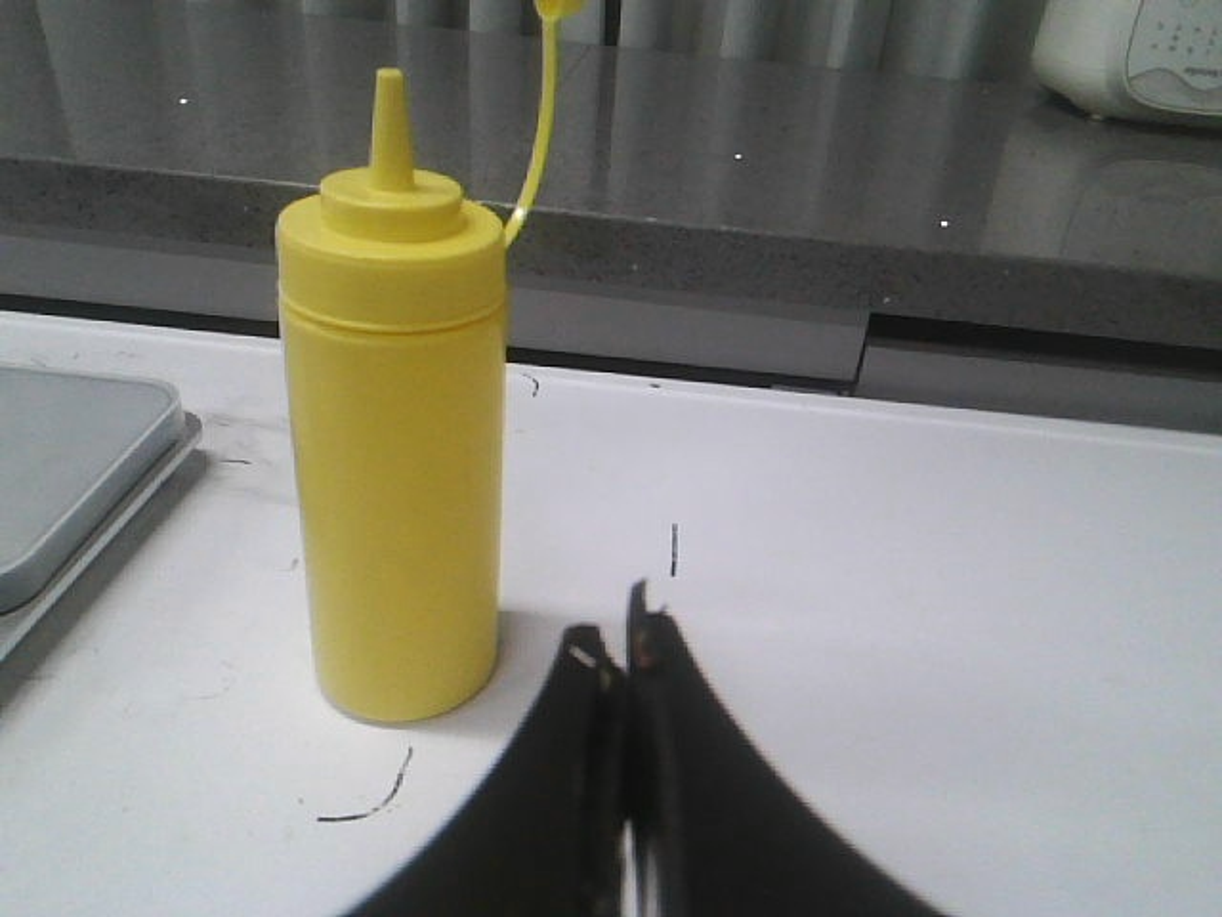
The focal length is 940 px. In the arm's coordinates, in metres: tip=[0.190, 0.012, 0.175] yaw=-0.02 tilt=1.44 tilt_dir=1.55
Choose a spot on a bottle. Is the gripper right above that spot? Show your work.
Bottle: at (392, 449)
Where the gripper would land: below the image
Gap right in the image: about -0.060 m
Gap up in the image: about 0.136 m
Image right, in the arm's axes = (cos(yaw), sin(yaw)) = (cos(-0.02), sin(-0.02)) = (1.000, -0.020)
Image up, in the arm's axes = (-sin(yaw), cos(yaw)) = (0.020, 1.000)
Move = gap right * image right + gap up * image up = -0.060 * (1.000, -0.020) + 0.136 * (0.020, 1.000) = (-0.057, 0.137) m
New position = tip + move = (0.190, 0.012) + (-0.057, 0.137) = (0.133, 0.149) m
Distance to move = sqrt((-0.057)^2 + 0.137^2) = 0.148 m
Lined up (within 0.02 m)? 0.148 >= 0.02, so no
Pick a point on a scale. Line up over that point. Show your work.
Scale: at (77, 469)
Where the gripper would land: below the image
Gap right in the image: about -0.200 m
Gap up in the image: about 0.222 m
Image right, in the arm's axes = (cos(yaw), sin(yaw)) = (cos(-0.02), sin(-0.02)) = (1.000, -0.020)
Image up, in the arm's axes = (-sin(yaw), cos(yaw)) = (0.020, 1.000)
Move = gap right * image right + gap up * image up = -0.200 * (1.000, -0.020) + 0.222 * (0.020, 1.000) = (-0.196, 0.226) m
New position = tip + move = (0.190, 0.012) + (-0.196, 0.226) = (-0.006, 0.238) m
Distance to move = sqrt((-0.196)^2 + 0.226^2) = 0.299 m
Already lined up (within 0.02 m)? 0.299 >= 0.02, so no
